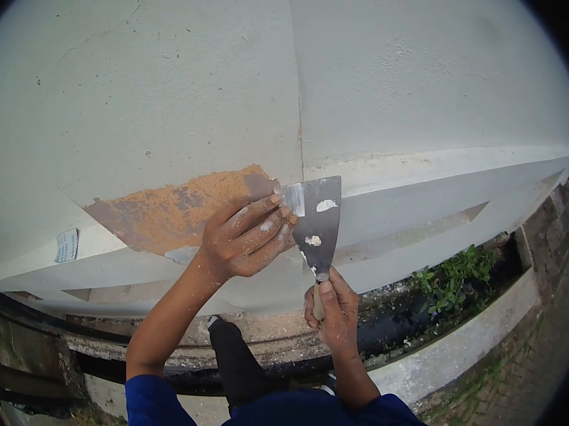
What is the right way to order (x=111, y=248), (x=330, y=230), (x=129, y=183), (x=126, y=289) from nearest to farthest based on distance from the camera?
(x=129, y=183) < (x=330, y=230) < (x=111, y=248) < (x=126, y=289)

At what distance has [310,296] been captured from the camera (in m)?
0.271

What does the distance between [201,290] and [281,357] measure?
3.362 feet

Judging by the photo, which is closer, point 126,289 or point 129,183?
point 129,183

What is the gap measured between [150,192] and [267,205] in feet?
0.406

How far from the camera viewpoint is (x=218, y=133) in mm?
161

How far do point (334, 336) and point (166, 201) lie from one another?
252 millimetres

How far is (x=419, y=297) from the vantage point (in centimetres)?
161.4

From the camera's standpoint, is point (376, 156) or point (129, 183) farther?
point (376, 156)

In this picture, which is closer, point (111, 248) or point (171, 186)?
point (171, 186)

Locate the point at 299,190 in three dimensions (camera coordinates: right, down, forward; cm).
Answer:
(1.6, -2.4, 23.2)

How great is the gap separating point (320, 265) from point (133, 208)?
0.760 feet

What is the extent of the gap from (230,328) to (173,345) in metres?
0.496

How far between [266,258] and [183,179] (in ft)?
0.362

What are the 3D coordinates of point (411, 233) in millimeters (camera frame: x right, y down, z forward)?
(510, 76, 766)

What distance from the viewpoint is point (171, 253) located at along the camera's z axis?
32.0cm

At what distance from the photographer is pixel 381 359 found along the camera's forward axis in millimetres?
1181

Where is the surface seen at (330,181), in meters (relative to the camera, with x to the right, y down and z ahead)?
(0.050, -0.034, 0.230)

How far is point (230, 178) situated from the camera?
0.206m

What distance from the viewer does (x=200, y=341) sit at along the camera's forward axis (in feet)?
3.390

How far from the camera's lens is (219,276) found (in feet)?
0.814

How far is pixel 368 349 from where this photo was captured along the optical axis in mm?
1447

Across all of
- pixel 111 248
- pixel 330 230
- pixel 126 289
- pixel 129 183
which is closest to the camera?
pixel 129 183
